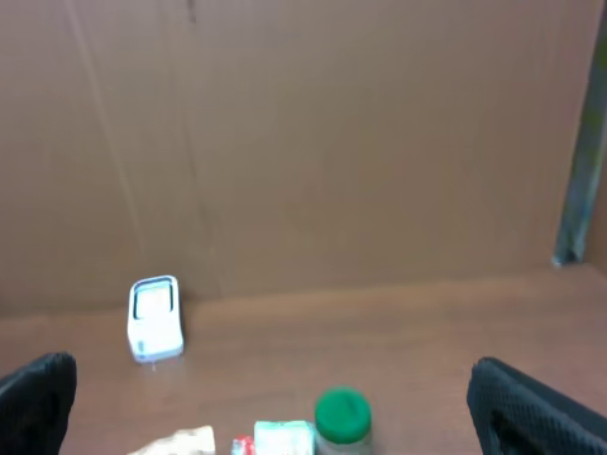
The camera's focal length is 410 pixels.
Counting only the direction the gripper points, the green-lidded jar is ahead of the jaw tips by 0.276 meters.
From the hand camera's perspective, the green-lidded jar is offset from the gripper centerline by 0.323 meters down.
